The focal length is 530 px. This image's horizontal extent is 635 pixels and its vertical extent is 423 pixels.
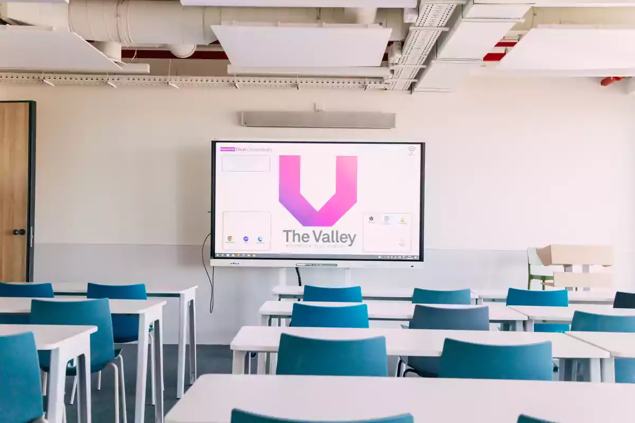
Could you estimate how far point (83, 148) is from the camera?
579cm

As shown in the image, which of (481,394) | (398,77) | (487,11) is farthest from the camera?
(398,77)

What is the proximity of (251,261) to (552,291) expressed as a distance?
9.44 ft

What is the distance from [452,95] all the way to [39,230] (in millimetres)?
4747

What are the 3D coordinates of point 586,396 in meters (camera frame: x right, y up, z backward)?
(0.79, -0.54, -1.55)

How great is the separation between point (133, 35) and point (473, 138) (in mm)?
3608

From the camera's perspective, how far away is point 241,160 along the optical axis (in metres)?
5.46

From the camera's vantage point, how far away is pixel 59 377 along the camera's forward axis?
2.07 meters

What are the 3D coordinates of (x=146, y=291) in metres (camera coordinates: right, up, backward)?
(-1.30, -0.61, -4.02)

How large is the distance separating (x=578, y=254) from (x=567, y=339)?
125 inches

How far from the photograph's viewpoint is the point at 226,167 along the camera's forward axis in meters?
5.47

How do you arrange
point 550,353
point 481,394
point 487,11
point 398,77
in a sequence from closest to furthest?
point 481,394 → point 550,353 → point 487,11 → point 398,77

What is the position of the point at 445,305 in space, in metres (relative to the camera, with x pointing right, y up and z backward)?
(0.73, -0.54, -3.03)

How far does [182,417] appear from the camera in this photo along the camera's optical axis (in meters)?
1.30

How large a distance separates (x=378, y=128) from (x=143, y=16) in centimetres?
275

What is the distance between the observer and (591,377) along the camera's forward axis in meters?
2.06

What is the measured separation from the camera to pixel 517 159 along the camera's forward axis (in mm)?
5773

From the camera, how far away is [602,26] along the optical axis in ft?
12.5

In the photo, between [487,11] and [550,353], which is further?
[487,11]

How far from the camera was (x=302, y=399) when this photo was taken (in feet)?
4.84

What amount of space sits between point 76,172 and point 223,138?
173 cm

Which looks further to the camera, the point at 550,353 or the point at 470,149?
the point at 470,149

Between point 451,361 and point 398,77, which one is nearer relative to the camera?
point 451,361
